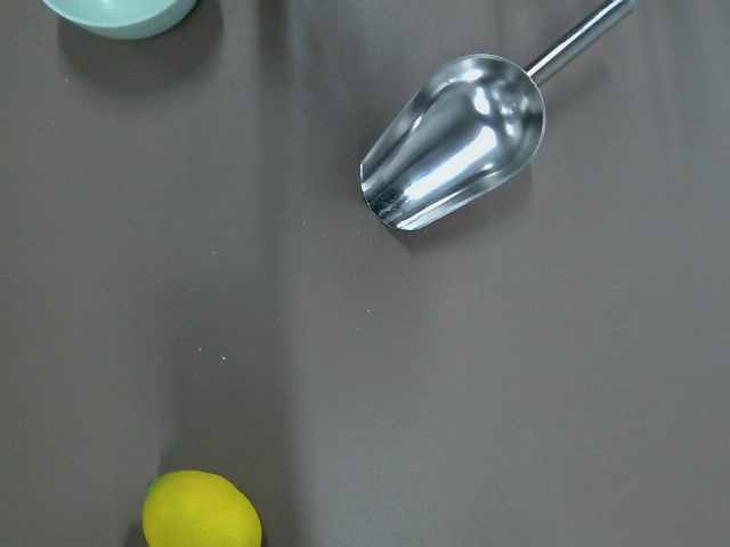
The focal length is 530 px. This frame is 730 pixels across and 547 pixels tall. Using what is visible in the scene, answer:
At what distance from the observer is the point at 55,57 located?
0.427m

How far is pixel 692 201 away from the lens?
416 millimetres

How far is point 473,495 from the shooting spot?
395 mm

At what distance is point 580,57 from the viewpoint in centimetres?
42.7

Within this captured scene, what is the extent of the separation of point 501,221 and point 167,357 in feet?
0.917

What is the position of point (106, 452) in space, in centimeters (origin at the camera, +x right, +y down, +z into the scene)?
(-19.6, 13.7, 39.8)

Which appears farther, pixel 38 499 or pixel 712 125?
pixel 712 125

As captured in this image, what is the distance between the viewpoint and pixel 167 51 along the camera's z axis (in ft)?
1.403

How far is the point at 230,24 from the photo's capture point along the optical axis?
430 millimetres

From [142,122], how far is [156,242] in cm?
9.8

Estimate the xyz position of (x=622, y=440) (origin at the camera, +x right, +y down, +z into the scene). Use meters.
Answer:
(0.194, 0.128, 0.399)

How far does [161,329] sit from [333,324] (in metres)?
0.133

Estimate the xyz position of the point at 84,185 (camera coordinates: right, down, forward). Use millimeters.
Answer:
(-223, -69, 417)

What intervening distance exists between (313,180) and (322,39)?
0.118 m

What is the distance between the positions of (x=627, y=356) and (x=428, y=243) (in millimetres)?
176

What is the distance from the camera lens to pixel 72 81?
42.5 cm

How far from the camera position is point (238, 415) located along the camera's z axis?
40.1 centimetres

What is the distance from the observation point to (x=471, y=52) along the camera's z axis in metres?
0.428

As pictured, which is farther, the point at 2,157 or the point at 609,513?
the point at 2,157

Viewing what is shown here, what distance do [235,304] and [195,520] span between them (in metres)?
0.152
